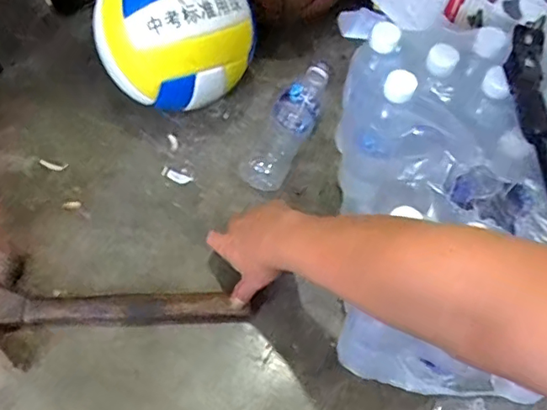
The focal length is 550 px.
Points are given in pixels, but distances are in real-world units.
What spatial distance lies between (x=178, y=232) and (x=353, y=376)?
0.275 m

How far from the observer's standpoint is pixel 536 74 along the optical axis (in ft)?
1.841

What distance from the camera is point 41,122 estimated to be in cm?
78.9

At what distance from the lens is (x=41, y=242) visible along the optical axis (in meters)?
0.710

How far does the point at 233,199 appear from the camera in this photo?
73.3cm

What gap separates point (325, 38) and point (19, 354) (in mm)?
620

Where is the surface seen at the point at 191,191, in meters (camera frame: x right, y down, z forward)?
(-0.111, -0.018, 0.746)

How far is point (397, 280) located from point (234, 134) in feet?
1.593

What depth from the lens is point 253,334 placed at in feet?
2.159

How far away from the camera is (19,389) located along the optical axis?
0.621 m

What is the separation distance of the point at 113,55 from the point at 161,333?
1.142ft

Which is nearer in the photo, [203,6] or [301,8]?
[203,6]

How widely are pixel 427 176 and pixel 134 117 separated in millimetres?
463

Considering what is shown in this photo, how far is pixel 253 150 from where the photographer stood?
0.767m

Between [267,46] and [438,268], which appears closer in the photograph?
[438,268]

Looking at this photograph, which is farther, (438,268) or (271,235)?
(271,235)

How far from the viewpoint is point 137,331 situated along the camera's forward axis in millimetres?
657

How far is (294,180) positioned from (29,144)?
374mm

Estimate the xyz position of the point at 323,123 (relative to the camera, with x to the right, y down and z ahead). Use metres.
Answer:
(0.077, -0.126, 0.847)

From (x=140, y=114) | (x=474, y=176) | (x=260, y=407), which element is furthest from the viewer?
(x=140, y=114)

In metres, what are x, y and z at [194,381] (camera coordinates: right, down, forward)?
(-0.091, 0.204, 0.636)

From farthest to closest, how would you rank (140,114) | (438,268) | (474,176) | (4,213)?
(140,114)
(4,213)
(474,176)
(438,268)

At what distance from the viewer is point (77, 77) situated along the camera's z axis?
0.838 m
